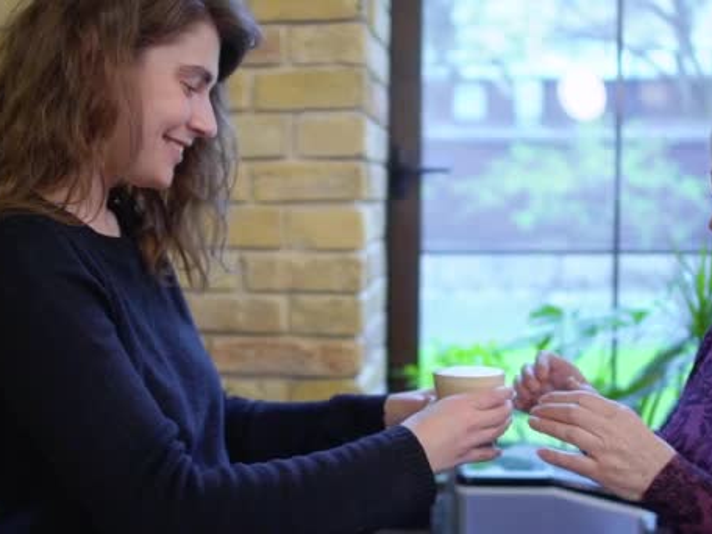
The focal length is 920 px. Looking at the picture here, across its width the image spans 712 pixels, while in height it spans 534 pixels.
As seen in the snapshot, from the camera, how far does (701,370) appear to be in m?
1.42

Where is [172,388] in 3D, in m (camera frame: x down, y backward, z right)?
(0.14, -1.04, -0.21)

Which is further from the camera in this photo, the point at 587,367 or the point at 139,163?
the point at 587,367

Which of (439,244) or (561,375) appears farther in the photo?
(439,244)

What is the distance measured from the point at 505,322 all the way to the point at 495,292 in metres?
0.07

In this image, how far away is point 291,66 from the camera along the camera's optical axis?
1.68 meters

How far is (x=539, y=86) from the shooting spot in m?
2.03

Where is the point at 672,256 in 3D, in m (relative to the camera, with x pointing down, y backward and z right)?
(-0.02, -2.03, 0.69)

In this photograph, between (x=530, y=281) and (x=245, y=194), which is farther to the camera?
(x=530, y=281)

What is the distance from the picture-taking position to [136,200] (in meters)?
1.27

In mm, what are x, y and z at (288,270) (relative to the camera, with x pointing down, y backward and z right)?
(7, -1715, -127)

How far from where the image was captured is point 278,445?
1.36 m

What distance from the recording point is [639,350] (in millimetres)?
2002

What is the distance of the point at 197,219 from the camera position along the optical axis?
137 cm

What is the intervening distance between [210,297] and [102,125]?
0.77 meters

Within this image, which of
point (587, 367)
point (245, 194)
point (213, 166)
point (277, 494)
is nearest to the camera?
point (277, 494)

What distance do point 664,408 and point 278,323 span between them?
91 centimetres

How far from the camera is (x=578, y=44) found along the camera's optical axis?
2.00 m

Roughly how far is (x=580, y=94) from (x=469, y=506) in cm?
95

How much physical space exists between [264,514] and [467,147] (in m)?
1.32

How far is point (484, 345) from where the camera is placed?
205cm

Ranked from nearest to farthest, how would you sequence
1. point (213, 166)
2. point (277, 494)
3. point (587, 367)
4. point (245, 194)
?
point (277, 494) < point (213, 166) < point (245, 194) < point (587, 367)

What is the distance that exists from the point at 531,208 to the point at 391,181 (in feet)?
1.05
